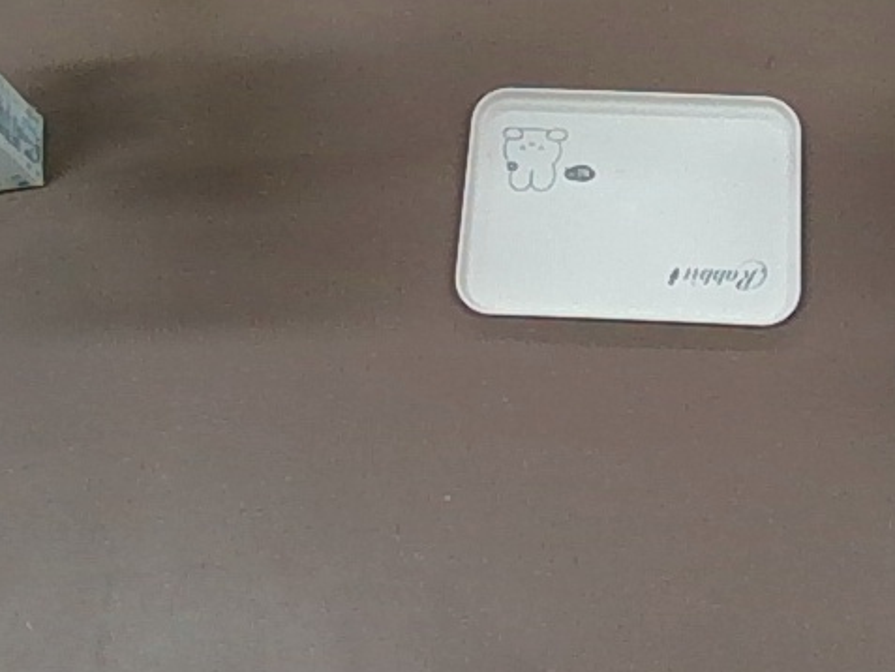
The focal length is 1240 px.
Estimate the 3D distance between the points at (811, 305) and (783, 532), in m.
0.198
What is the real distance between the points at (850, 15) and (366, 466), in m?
0.614
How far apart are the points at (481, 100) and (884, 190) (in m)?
0.384
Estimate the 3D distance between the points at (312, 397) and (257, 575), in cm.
15.3
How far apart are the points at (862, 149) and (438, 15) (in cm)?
42.8
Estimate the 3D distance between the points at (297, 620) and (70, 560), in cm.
20.1
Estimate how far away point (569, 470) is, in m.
1.050
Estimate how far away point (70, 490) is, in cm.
105.3
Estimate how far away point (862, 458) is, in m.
1.047
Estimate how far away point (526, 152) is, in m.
1.148
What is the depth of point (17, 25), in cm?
121.6
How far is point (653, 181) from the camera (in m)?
1.138
